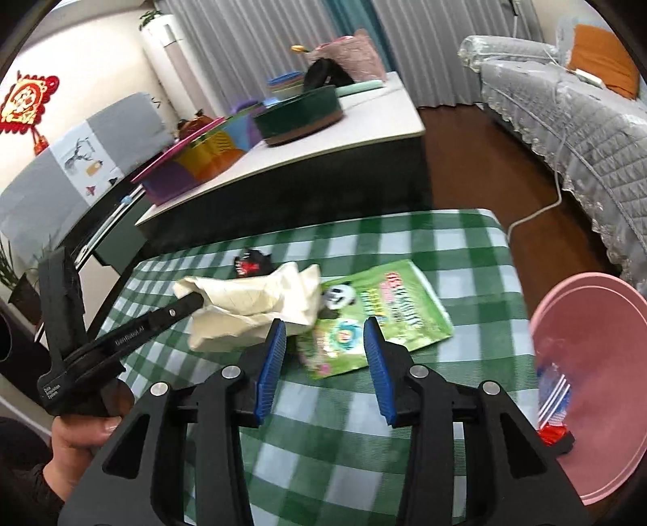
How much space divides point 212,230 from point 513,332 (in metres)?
0.434

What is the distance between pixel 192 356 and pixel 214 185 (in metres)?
0.234

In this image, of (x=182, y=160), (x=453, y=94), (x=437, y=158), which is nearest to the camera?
(x=182, y=160)

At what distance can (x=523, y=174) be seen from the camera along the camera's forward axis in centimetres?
71.0

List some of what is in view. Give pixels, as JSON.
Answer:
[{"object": "green packet", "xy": [380, 316]}, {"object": "striped wrapper", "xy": [552, 395]}, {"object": "red scrap", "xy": [552, 435]}, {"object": "pink basin", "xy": [599, 324]}]

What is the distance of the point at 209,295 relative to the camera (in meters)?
0.203

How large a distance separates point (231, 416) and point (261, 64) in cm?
233.1

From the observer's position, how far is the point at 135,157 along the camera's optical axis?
1.146 meters

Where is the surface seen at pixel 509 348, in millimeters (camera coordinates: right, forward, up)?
(135, 136, -61)

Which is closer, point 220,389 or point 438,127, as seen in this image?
point 220,389

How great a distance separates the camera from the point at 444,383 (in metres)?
0.066

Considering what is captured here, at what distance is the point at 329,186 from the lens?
282 millimetres

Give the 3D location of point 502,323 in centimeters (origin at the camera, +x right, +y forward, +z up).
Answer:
(13.8, 15.1, -4.5)

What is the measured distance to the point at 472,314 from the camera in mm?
169

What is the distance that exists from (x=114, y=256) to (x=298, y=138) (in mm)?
1269

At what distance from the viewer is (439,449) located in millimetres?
42

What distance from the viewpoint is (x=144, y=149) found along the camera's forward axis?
1201 mm

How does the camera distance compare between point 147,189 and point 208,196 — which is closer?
point 208,196
